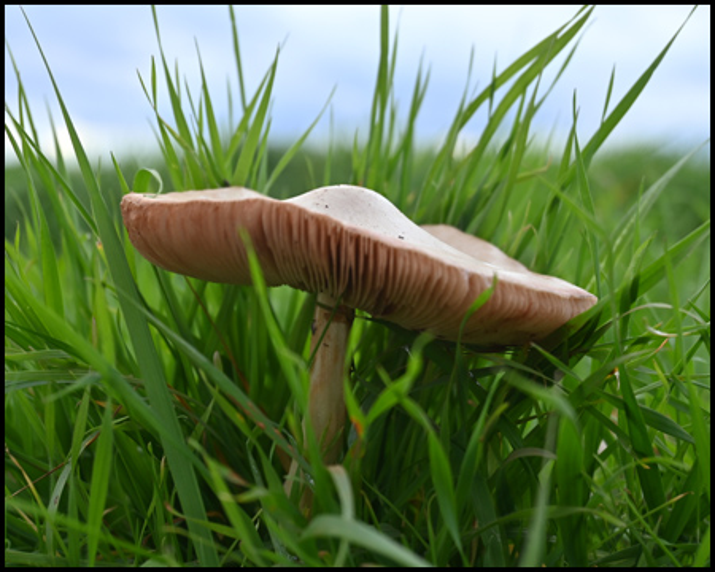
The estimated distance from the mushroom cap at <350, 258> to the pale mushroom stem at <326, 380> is 1.8in.
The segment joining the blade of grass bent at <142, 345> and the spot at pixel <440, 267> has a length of 2.4in.
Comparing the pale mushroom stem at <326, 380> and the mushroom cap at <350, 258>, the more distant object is the pale mushroom stem.
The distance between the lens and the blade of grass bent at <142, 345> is 7.4in.
